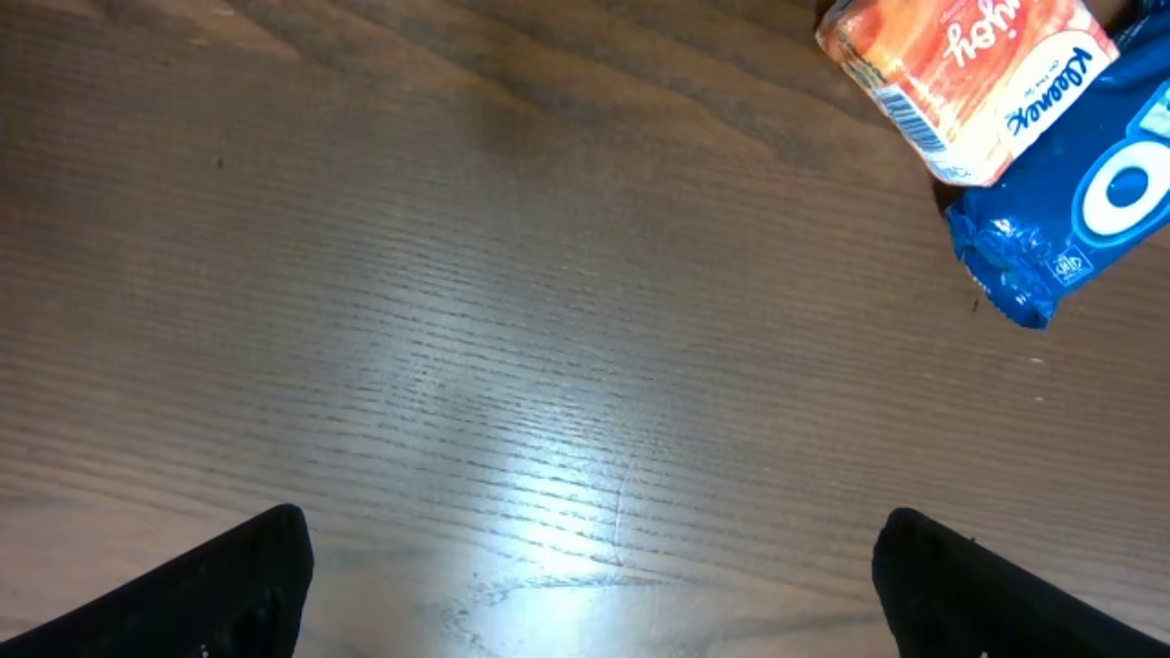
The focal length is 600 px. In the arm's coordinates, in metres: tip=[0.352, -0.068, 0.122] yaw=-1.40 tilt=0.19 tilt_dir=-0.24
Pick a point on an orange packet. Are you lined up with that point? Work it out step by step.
Orange packet: at (973, 66)
Spot straight below the gripper: (559, 319)
Offset right in the image ≈ 0.123 m
Offset up in the image ≈ 0.086 m
Image right, in the arm's axes = (cos(yaw), sin(yaw)) = (cos(-1.40), sin(-1.40)) = (0.170, -0.985)
Image up, in the arm's axes = (-sin(yaw), cos(yaw)) = (0.985, 0.170)
Move = offset right · image right + offset up · image up = 0.123 · (0.170, -0.985) + 0.086 · (0.985, 0.170) = (0.106, -0.107) m
Target = tip + move = (0.352, -0.068) + (0.106, -0.107) = (0.458, -0.175) m
Distance to move = √(0.106² + (-0.107)²) = 0.151 m
Lined up (within 0.02 m)? 0.151 ≥ 0.02, so no
